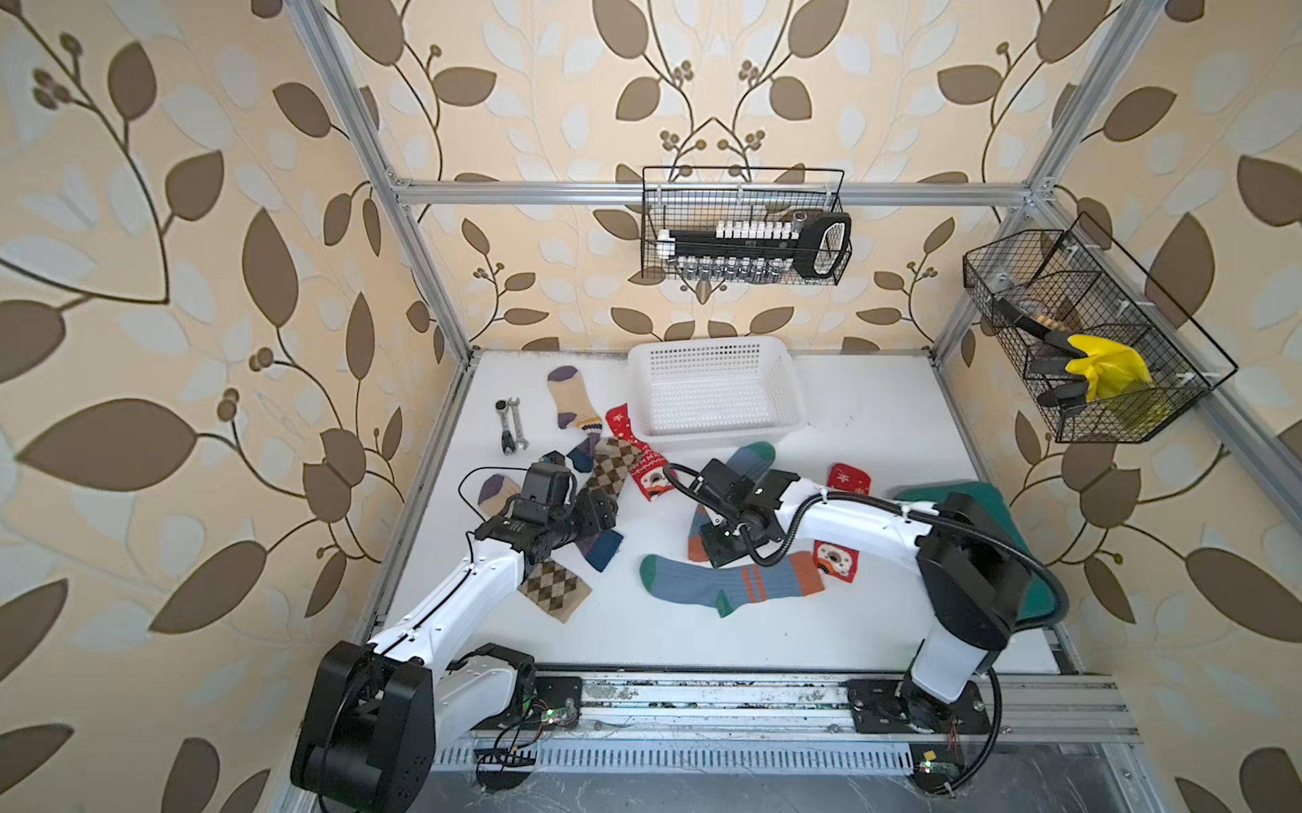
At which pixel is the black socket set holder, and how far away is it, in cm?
(818, 244), 85.3 cm
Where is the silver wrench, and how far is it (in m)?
(513, 403), 1.130 m
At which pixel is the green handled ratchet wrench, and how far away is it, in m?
(508, 444), 1.049 m
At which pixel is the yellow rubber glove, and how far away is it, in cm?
(1113, 368), 69.8 cm
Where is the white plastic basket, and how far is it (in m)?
(683, 394), 1.152 m
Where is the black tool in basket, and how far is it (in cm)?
(1071, 396), 65.2 cm
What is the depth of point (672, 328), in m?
1.212
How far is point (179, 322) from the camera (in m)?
0.558
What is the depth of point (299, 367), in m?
0.734
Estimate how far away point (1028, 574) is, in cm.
49.3
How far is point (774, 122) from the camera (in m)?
0.856
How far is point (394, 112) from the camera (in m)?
0.852
